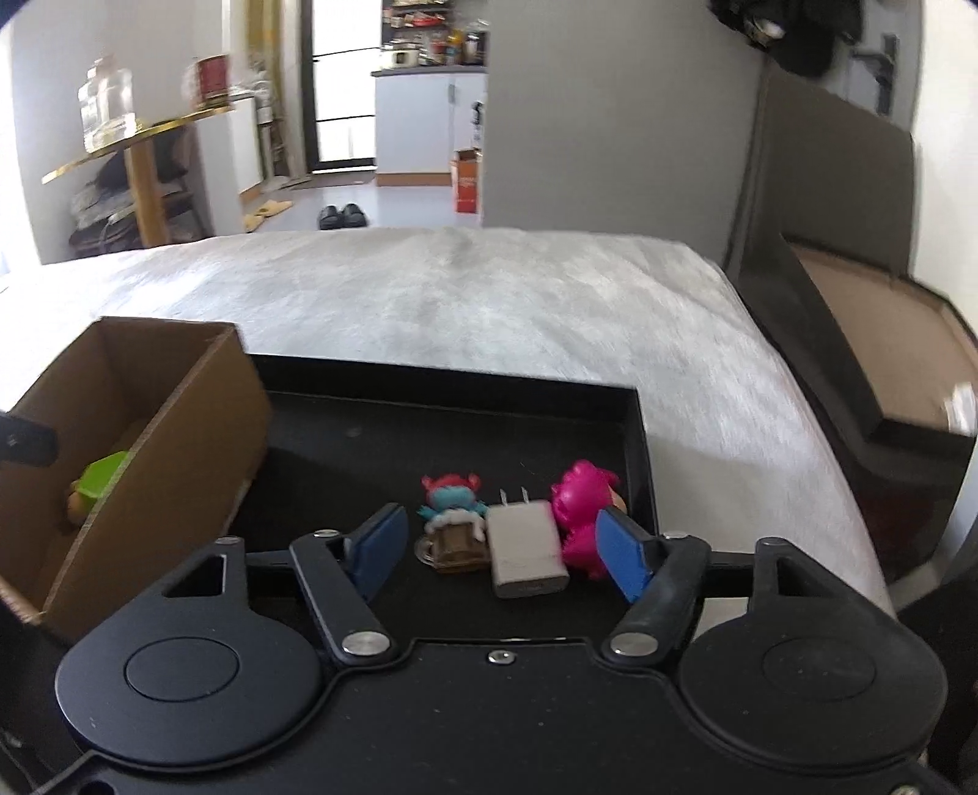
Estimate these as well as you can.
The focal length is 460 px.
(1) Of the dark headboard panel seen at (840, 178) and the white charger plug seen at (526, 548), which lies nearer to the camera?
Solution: The white charger plug.
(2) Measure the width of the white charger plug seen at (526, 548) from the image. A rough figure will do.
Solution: 4 cm.
